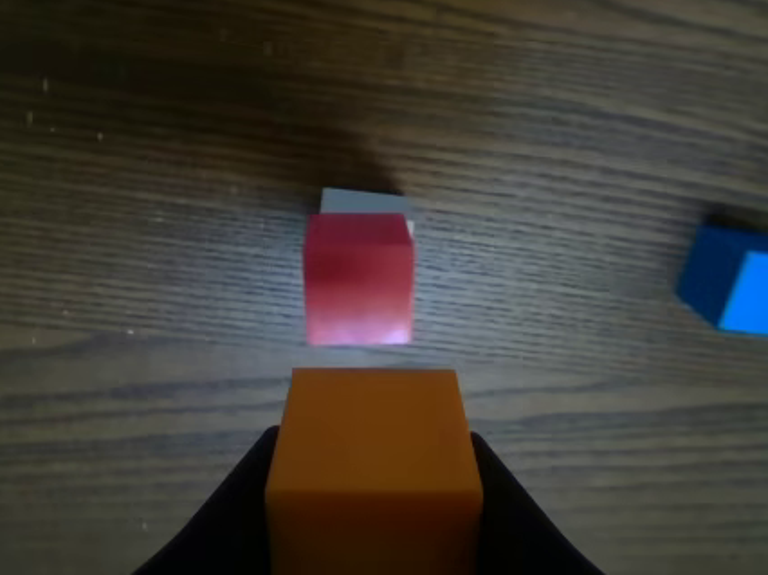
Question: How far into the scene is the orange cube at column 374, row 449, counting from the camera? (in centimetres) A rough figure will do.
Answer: 7

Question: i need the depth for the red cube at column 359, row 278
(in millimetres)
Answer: 134

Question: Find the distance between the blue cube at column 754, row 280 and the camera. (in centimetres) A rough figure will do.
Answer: 17

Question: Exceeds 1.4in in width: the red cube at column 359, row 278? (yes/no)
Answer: no

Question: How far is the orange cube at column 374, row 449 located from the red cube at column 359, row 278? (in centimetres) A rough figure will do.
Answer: 6

